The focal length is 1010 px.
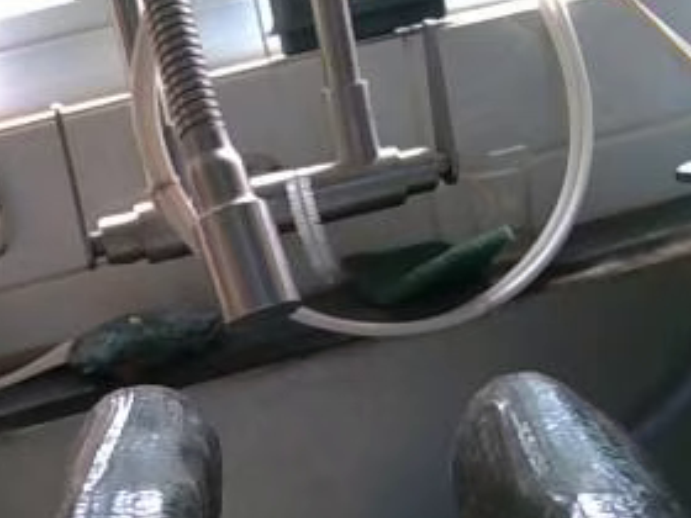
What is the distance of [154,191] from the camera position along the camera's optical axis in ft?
1.503

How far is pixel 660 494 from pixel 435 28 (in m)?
0.455

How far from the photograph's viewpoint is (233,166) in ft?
0.924

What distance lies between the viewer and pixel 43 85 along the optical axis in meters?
0.538

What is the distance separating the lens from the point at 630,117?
1.852ft

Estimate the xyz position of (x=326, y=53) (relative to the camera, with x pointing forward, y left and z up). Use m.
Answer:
(0.481, 0.010, 0.097)

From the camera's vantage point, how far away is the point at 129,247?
1.535ft

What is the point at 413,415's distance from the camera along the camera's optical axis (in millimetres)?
504

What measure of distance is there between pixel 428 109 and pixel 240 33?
108mm

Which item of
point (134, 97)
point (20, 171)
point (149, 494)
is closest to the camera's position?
point (149, 494)

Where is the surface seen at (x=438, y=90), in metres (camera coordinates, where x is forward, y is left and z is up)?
(0.506, -0.045, 0.083)

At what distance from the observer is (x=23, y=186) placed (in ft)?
1.650

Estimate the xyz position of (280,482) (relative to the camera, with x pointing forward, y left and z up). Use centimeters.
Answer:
(49.3, 3.4, -11.5)

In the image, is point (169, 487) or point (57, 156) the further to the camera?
point (57, 156)

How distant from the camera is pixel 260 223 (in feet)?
0.909

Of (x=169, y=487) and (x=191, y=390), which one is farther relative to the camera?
(x=191, y=390)

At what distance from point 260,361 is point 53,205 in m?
0.139

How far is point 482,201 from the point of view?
20.67 inches

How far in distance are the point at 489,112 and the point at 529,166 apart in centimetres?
3.7

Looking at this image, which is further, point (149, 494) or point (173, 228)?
point (173, 228)

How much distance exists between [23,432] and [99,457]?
404 mm

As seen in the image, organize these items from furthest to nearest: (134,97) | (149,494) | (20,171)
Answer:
(20,171) > (134,97) > (149,494)

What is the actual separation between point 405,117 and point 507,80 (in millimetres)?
61
